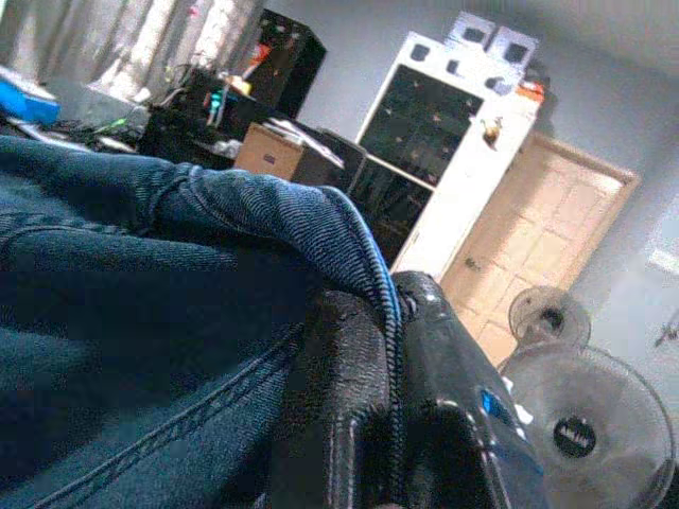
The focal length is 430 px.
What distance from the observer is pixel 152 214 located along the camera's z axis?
116 mm

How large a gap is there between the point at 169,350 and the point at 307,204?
0.056m

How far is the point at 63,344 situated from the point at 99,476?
0.038 metres

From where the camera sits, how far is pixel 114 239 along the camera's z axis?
113 mm

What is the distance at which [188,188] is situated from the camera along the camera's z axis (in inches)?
4.42

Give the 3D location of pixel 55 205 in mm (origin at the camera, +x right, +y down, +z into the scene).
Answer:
(-88, -15, 133)

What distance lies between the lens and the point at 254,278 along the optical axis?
107mm

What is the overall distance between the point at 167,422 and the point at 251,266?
0.043 meters

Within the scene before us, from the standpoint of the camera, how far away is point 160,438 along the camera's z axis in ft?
0.331

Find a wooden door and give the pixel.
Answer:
(545, 233)

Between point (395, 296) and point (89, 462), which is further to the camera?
point (89, 462)

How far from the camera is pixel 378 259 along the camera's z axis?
81 mm

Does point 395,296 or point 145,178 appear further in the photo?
point 145,178

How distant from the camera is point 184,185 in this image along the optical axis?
0.372 ft

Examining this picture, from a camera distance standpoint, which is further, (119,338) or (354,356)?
(119,338)

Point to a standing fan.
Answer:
(578,424)

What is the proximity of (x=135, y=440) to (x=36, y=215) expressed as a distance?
0.074m

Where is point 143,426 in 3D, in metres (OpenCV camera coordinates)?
(-0.048, 0.043, 0.105)

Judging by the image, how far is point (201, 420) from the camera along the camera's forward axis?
99 millimetres
